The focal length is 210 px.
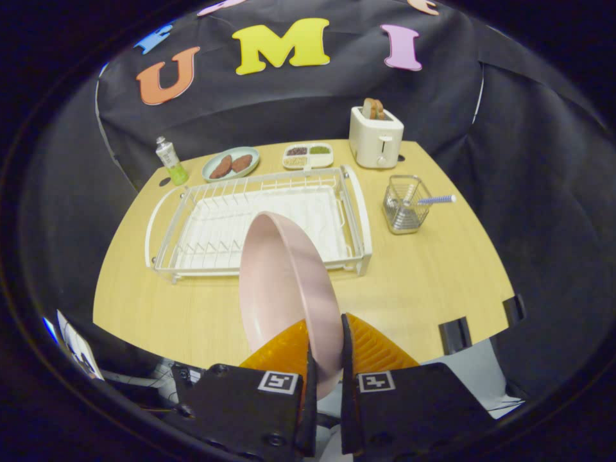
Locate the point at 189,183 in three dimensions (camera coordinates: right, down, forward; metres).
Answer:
(-0.409, -0.185, 0.605)

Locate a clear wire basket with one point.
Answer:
(405, 205)

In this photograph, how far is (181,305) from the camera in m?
0.327

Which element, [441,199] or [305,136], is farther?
[305,136]

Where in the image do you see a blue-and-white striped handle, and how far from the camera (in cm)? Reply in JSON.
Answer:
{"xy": [436, 200], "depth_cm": 31.8}

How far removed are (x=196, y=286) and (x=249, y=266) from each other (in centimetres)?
21.0

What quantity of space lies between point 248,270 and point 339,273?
175 mm

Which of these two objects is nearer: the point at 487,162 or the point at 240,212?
the point at 240,212

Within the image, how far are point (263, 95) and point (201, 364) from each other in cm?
91.5

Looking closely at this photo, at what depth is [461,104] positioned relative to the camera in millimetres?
562

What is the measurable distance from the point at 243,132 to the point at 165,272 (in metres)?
0.678

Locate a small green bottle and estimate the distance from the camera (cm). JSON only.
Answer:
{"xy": [171, 160], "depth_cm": 52.1}

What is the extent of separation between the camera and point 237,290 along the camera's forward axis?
1.134ft

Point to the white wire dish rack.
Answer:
(219,227)

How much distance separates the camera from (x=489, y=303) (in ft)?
0.845

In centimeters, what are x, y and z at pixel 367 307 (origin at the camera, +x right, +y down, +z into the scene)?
(9.4, 14.2, 30.2)

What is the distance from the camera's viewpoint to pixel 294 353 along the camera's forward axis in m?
0.088

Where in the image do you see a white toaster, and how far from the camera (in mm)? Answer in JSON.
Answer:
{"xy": [375, 136], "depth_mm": 473}

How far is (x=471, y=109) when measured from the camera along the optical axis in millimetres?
563

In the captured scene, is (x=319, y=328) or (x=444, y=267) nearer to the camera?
(x=319, y=328)

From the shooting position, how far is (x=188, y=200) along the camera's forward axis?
1.632 ft

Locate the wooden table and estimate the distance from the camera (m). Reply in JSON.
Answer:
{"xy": [428, 282], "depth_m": 0.317}

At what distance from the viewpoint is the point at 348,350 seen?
8.4cm
